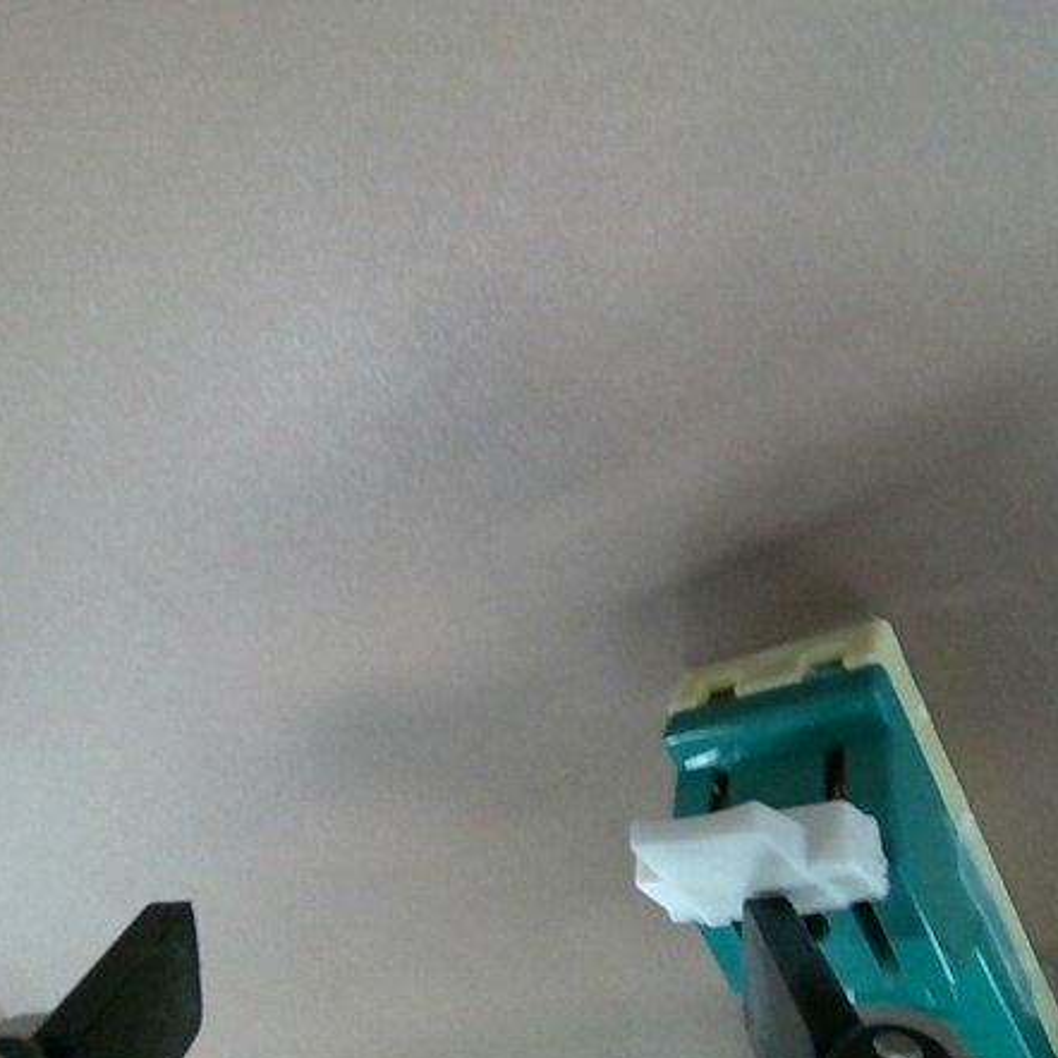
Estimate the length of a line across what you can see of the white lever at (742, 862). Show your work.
Physical size ≈ 4.1 cm
Opposite edges: (634, 877), (881, 844)
Size in the image = sqrt((881 - 634)^2 + (877 - 844)^2) = 249 px
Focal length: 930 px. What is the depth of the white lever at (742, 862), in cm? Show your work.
Distance = focal length * physical size / size in the image = 930 * 4.1 / 249 = 15.3 cm
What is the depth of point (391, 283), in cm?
18.5
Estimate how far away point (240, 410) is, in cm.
21.4
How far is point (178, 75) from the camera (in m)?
0.183
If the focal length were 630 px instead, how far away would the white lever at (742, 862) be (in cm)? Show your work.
Distance = focal length * physical size / size in the image = 630 * 4.1 / 249 = 10.4 cm
